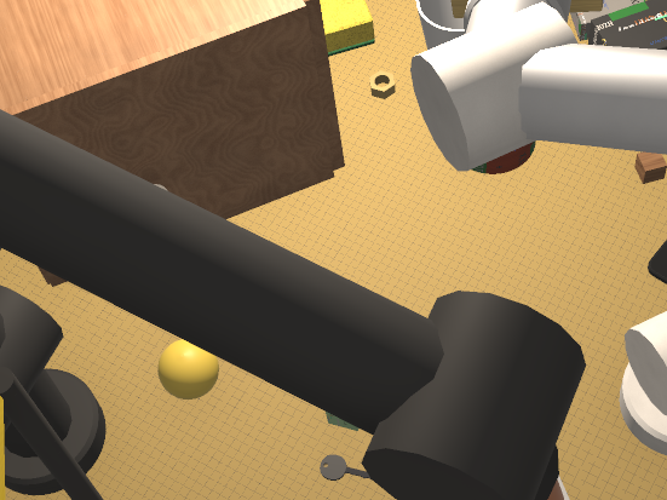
Query: Depth to the key at <338, 469>, please. Report lengths in centimeters. Number only.
Result: 111.6
Query: For this image, determine the depth of the sponge at <343, 11>. Report lengths in centimeters. Number only.
Result: 135.5
Query: If you stretched a string from the key at <338, 469> straight to the surface at <317, 473>, how long would it be, in centimeters? Number only.
Result: 1.9
Query: Is the cube at <650, 167> in excess of 60 cm from the lens? (Y/N)
Result: Y
